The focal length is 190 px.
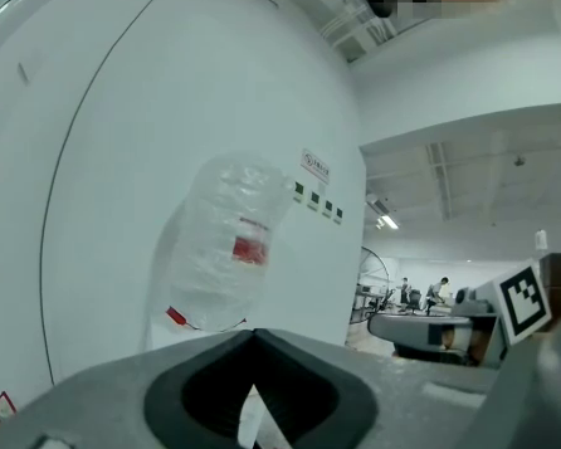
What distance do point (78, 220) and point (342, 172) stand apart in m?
1.446

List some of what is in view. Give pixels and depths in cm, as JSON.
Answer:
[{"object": "bottle", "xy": [232, 249], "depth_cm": 41.2}]

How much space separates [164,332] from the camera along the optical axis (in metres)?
0.367

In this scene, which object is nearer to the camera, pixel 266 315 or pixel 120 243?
pixel 120 243

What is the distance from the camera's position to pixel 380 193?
4425 mm

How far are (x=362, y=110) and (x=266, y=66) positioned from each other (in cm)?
122.8

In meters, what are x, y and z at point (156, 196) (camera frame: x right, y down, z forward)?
(-0.380, -0.092, 0.513)

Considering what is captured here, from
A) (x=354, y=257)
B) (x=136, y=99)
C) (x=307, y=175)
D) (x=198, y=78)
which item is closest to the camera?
(x=136, y=99)

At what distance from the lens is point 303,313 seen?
0.959 m

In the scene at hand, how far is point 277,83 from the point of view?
0.944m

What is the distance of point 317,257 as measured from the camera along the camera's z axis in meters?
1.061

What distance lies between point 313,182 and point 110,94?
1004 mm

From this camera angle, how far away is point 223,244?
404mm

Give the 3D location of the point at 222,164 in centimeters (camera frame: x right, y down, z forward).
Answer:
(-14.2, -15.3, 44.9)

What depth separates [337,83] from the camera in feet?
4.936

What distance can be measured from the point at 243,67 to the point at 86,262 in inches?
41.06

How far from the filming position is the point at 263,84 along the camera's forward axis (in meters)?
0.868

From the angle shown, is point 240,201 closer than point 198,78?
Yes
